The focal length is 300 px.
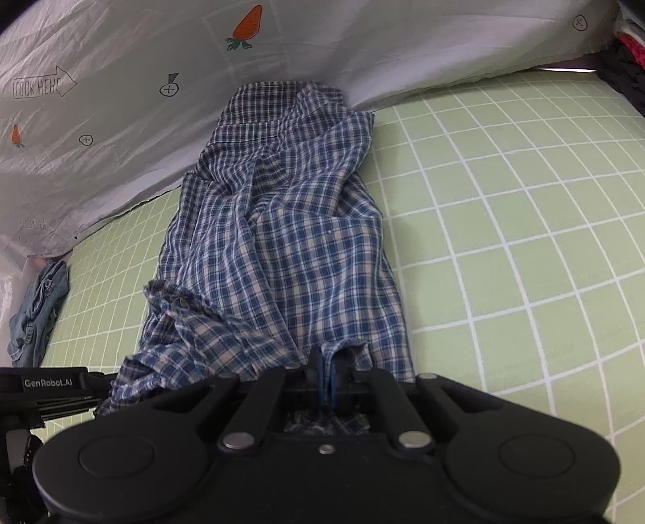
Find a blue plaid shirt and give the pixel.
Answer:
(290, 242)

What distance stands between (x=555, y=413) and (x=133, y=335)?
36.7 cm

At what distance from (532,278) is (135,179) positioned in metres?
0.56

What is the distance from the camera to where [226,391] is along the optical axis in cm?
7.8

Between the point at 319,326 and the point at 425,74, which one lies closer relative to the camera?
the point at 319,326

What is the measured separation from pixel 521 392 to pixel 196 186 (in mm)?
346

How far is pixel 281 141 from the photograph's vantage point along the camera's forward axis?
0.31m

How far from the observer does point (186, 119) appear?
34.7cm

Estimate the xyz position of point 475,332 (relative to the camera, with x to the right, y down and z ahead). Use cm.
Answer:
(8.5, 3.1, 15.7)

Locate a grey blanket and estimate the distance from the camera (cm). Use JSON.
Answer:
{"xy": [121, 101], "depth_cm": 28.7}

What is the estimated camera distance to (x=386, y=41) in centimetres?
25.5

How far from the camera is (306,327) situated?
0.17m

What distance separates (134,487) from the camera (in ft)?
0.11

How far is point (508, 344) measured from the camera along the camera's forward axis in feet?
0.48

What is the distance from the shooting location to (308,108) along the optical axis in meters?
0.30

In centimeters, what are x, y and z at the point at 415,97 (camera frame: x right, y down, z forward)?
(10.3, -21.7, 30.1)

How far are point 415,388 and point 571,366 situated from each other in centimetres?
11.6

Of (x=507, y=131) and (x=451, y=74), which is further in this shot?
(x=451, y=74)

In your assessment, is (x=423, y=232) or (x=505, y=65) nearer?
(x=423, y=232)
